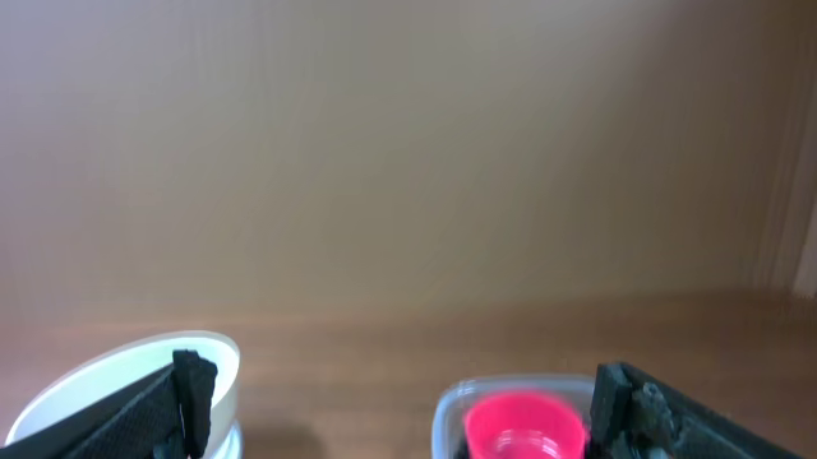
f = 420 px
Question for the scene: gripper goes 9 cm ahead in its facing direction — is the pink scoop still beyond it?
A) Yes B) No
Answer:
A) Yes
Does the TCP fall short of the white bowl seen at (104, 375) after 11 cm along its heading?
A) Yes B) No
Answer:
A) Yes
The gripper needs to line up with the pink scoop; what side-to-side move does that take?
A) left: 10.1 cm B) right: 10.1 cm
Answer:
B) right: 10.1 cm
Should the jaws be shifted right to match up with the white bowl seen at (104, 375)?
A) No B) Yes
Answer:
A) No
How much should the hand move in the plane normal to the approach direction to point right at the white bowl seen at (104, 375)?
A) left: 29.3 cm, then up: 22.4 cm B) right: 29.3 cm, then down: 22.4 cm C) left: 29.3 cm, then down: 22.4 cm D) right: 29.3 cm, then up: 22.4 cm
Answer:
C) left: 29.3 cm, then down: 22.4 cm
